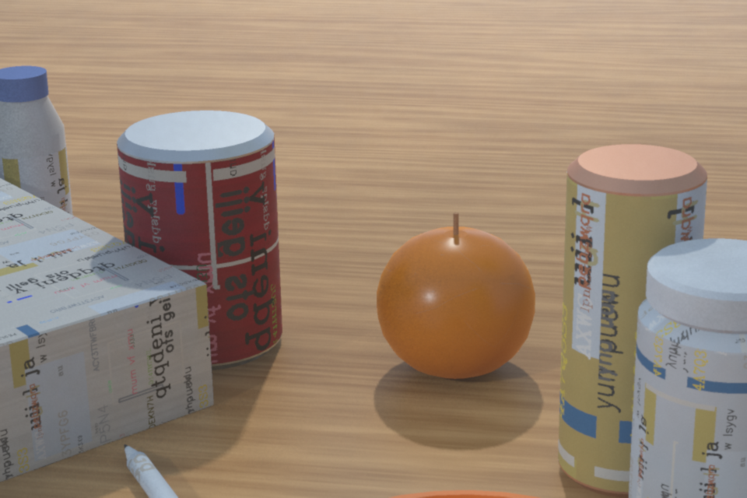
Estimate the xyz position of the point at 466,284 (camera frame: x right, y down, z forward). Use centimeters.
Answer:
(4.1, 1.6, 66.9)

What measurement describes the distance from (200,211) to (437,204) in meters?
0.278

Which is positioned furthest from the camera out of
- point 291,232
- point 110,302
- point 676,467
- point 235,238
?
point 291,232

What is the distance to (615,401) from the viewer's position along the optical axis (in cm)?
58.4

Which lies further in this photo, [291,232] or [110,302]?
[291,232]

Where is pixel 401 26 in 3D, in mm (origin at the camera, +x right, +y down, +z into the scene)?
(27, -208, 1406)

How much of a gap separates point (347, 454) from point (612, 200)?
167mm

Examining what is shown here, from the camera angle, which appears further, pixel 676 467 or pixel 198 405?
pixel 198 405

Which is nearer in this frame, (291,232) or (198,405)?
(198,405)

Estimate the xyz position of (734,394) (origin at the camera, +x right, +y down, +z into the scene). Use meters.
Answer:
(0.124, 0.050, 0.516)

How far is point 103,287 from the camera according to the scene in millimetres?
659

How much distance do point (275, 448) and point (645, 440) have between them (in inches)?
6.86

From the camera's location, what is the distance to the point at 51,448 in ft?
2.079

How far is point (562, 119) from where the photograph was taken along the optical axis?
1108 mm

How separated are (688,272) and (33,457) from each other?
28.4 centimetres

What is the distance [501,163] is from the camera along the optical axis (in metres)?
1.013

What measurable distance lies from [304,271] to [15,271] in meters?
0.199

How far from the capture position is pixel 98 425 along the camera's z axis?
25.43 inches

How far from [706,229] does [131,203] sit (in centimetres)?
36.2

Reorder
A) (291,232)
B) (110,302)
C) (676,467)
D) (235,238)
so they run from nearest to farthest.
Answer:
(676,467) → (110,302) → (235,238) → (291,232)

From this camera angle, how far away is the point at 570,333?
59.1 cm

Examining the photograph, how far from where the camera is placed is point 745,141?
1.050 meters

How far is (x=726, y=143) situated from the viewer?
1.046 meters
